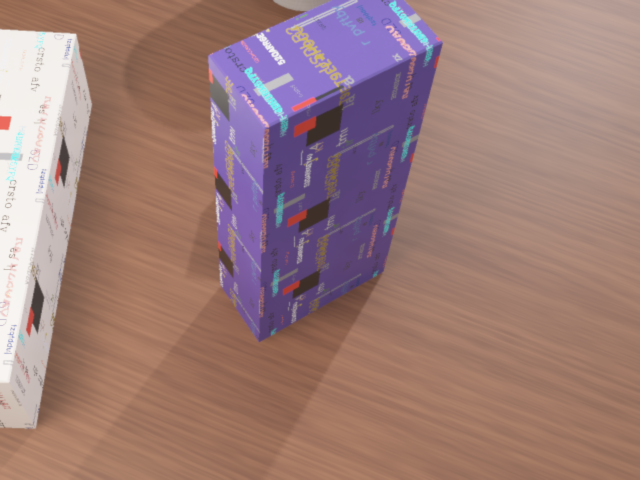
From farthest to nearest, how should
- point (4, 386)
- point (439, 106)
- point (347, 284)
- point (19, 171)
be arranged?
point (439, 106) → point (347, 284) → point (19, 171) → point (4, 386)

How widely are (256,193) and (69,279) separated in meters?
0.181

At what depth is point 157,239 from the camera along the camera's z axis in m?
0.554

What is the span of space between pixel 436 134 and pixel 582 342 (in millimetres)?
158

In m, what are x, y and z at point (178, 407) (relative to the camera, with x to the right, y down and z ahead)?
(-0.074, 0.088, 0.504)

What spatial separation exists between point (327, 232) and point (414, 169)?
0.471ft

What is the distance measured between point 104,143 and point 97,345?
0.438 ft

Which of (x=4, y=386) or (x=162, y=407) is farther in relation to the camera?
(x=162, y=407)

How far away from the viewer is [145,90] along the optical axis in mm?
607

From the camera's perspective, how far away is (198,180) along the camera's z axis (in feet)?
1.889

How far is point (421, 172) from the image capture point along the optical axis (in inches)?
23.20

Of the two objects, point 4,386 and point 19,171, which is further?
point 19,171

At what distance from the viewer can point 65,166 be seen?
0.532 metres

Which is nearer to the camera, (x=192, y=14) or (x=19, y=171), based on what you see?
(x=19, y=171)

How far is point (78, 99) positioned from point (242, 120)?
217 millimetres

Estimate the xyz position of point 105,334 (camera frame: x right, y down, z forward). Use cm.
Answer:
(-11.7, 5.1, 52.2)

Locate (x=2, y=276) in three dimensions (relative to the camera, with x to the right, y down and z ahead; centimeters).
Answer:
(-15.3, 1.8, 46.3)

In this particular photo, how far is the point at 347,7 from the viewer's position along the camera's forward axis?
389mm

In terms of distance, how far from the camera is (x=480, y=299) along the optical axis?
54.8 cm

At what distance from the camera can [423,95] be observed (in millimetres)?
410

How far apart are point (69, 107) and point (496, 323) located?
268 millimetres

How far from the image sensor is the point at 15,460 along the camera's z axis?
1.591ft

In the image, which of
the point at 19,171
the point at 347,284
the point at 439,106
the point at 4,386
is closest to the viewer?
the point at 4,386
